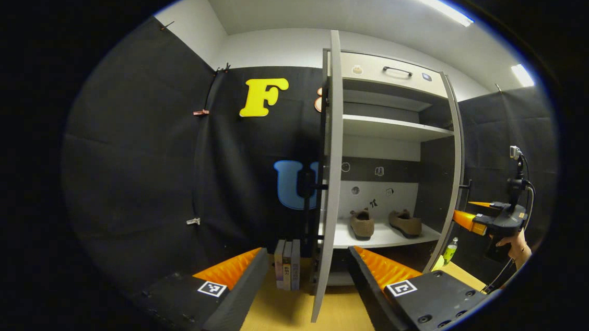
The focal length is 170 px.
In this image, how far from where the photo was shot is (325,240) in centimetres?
22.6

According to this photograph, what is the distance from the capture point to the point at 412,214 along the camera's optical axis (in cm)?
67.4

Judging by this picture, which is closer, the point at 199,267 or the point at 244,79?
the point at 199,267

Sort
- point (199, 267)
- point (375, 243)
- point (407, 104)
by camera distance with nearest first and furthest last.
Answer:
point (375, 243)
point (407, 104)
point (199, 267)

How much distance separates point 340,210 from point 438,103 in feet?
2.41

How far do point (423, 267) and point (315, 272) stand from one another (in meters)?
0.48

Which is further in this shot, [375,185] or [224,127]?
[224,127]

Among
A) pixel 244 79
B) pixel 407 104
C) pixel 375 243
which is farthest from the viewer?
pixel 244 79

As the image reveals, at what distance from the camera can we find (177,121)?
27.17 inches

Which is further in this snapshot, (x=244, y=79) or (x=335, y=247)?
(x=244, y=79)

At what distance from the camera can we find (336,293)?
1.595 feet

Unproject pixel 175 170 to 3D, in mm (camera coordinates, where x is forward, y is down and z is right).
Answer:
(694, 22, -610)

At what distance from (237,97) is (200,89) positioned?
26.4 cm

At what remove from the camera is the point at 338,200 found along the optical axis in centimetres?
22.3

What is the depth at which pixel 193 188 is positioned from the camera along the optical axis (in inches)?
33.23

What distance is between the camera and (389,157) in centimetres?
71.0

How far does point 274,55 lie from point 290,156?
0.92 m

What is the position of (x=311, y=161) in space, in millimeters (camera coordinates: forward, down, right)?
(962, -26, 98)

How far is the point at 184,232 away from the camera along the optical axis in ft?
2.27

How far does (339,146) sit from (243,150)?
2.643 feet

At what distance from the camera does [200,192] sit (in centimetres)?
87.7

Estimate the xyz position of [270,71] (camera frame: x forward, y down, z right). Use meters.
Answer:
(0.973, -0.729, -0.178)

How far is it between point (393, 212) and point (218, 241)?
1022mm
